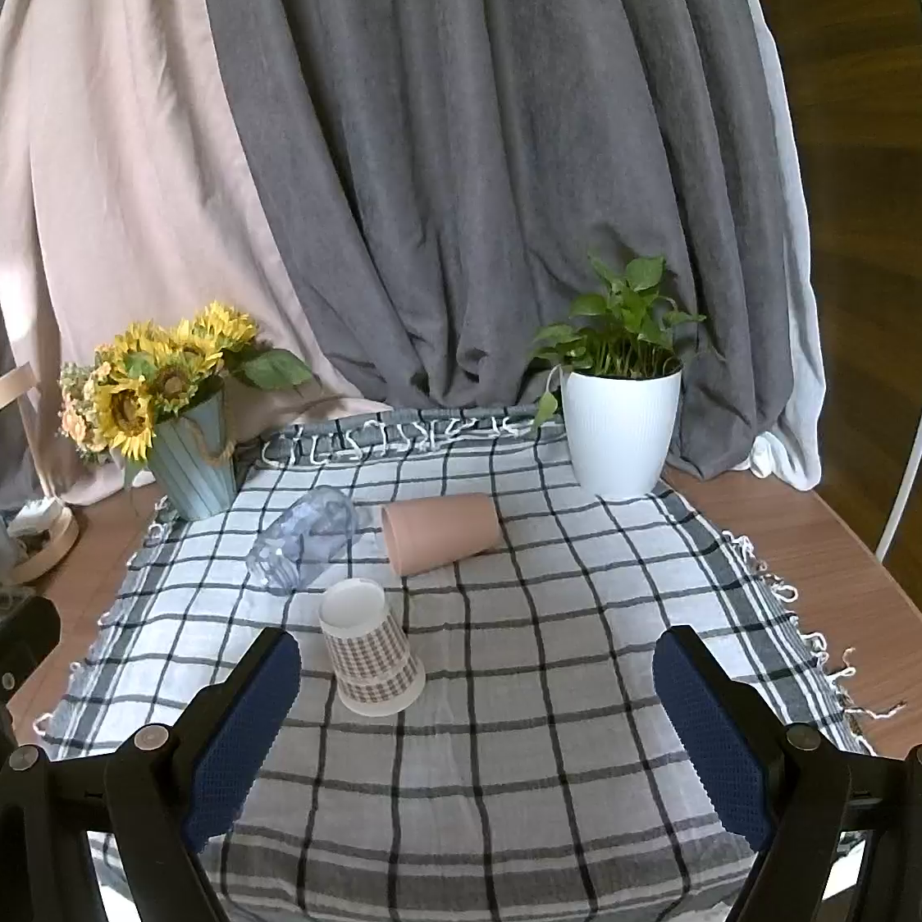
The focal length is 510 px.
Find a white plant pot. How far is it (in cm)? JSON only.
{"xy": [617, 423], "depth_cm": 53.3}
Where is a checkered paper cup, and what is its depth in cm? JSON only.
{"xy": [380, 678], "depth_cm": 35.7}
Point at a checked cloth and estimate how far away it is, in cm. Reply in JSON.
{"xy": [535, 801], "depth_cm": 29.7}
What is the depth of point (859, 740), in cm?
27.7
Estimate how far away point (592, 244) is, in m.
0.585
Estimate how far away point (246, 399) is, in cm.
67.8
